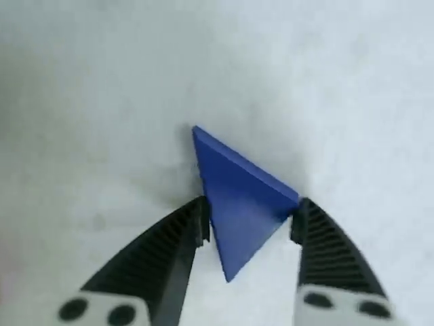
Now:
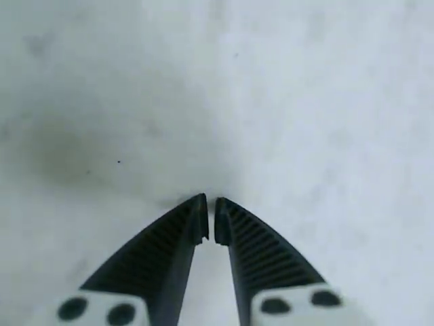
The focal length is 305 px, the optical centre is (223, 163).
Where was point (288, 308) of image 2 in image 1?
on the gripper
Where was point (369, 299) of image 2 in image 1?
out of view
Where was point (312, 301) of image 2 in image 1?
on the gripper
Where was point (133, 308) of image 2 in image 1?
on the gripper
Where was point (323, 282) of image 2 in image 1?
on the gripper
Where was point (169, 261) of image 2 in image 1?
on the gripper
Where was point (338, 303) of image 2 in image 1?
on the gripper
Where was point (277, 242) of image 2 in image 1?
on the gripper
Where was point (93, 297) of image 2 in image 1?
on the gripper
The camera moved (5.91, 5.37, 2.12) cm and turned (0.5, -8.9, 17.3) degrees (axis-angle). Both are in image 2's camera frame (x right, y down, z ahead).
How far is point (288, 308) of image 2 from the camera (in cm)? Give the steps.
Same point in image 1: it moves with the camera, so can't triangulate
Estimated depth ≈ 7.5 cm
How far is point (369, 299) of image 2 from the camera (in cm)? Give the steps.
Same point in image 1: out of view, so can't triangulate
Estimated depth ≈ 14.2 cm
